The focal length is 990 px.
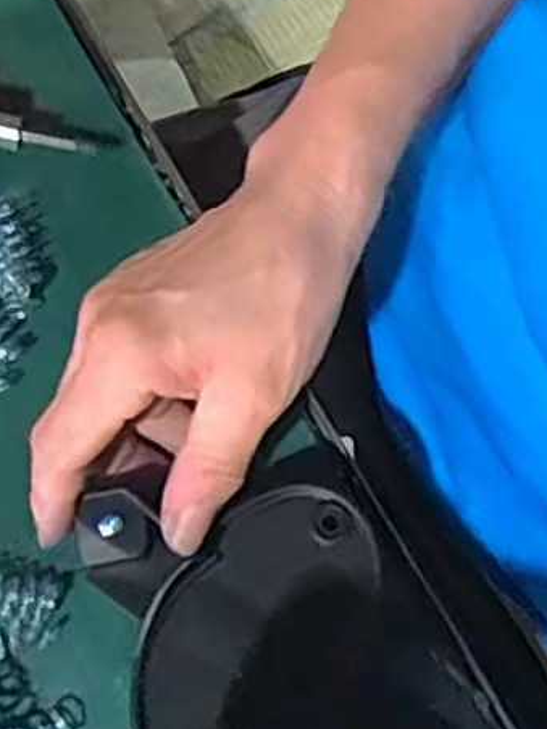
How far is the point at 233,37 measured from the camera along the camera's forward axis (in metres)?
0.62

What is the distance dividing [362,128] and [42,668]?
212 millimetres

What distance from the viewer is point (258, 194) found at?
30.9 centimetres

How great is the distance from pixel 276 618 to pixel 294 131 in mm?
157

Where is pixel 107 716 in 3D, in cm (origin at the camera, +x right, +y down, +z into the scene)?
(-5.7, 11.7, 35.0)

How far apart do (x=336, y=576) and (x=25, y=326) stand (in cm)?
14.9

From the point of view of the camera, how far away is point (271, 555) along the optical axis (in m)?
0.34

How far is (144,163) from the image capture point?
1.340 feet

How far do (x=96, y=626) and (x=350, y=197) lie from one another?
17.3cm

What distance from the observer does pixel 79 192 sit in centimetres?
40.2

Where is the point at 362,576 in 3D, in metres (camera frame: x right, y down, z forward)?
(0.028, 0.067, 0.332)

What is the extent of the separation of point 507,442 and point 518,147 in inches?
4.30

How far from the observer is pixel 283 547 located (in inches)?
13.38

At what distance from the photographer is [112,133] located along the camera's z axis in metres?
0.41

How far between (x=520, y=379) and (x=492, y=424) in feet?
0.08

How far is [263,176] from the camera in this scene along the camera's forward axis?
31.4cm

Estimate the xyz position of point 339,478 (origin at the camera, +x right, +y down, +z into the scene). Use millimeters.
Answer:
(24, 41, 379)

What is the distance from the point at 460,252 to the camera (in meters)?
0.36
